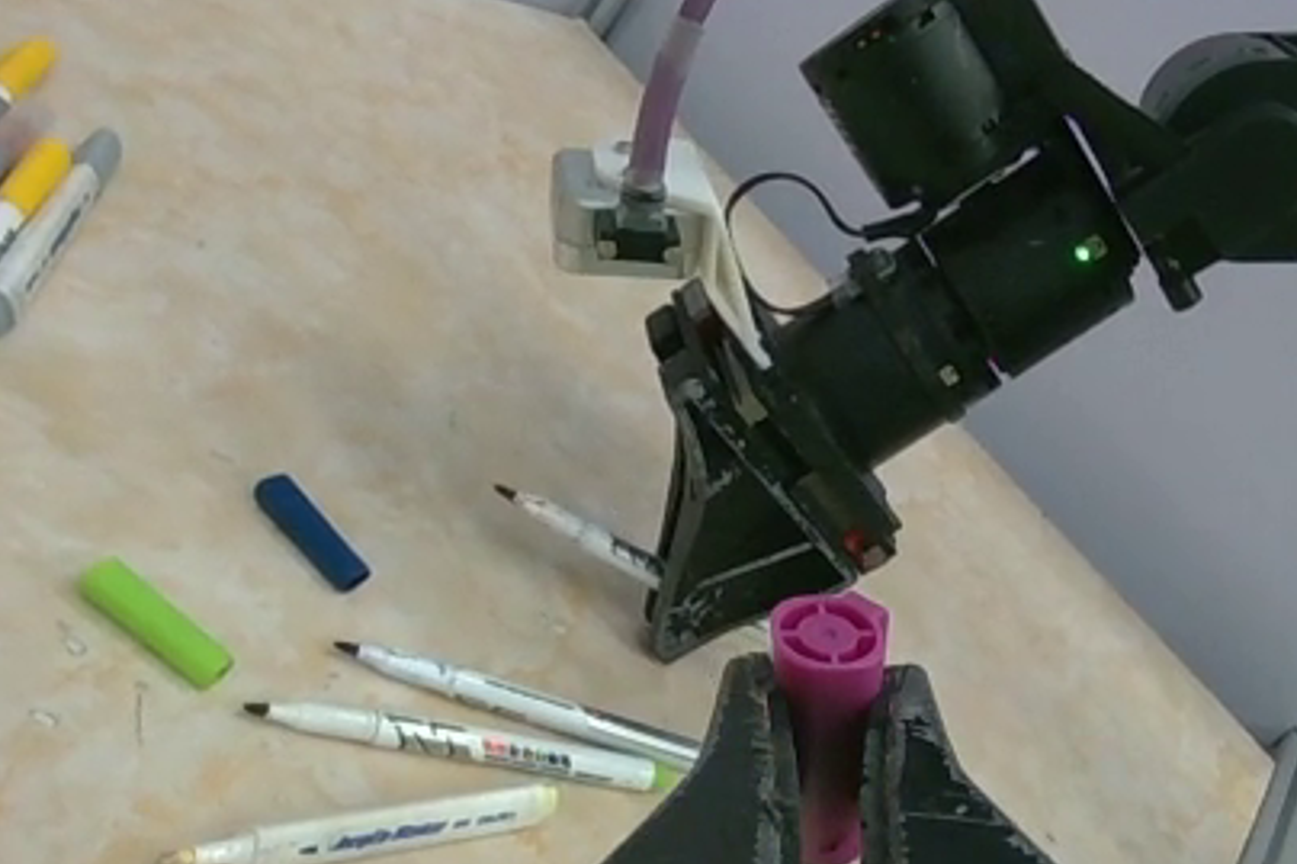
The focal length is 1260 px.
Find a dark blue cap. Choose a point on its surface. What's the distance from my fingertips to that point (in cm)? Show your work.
Where the fingertips would meet: at (843, 693), depth ≈ 14.9 cm
Dark blue cap: at (280, 496), depth ≈ 38.2 cm
Ahead = object depth - fingertip depth = 38.2 - 14.9 = 23.3 cm
Right of the fingertips ≈ -17.0 cm
Down from the fingertips ≈ -3.0 cm
Straight-line distance = √(ahead² + right² + down²) = √(23.3² + (-17.0)² + (-3.0)²) = 29.0 cm
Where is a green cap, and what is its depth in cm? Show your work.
Position in the image: (117, 592)
Edge pixels: (90, 570), (223, 676)
Apparent size = √((223 - 90)² + (676 - 570)²) = 170 px
True size ≈ 4.3 cm
Depth = focal length × true size / apparent size = 1260 × 4.3 / 170 = 31.9 cm
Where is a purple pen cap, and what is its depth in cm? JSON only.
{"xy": [829, 640], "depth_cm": 13.0}
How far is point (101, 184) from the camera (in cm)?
43.4
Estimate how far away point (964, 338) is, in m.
0.39
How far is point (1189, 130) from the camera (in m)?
0.36
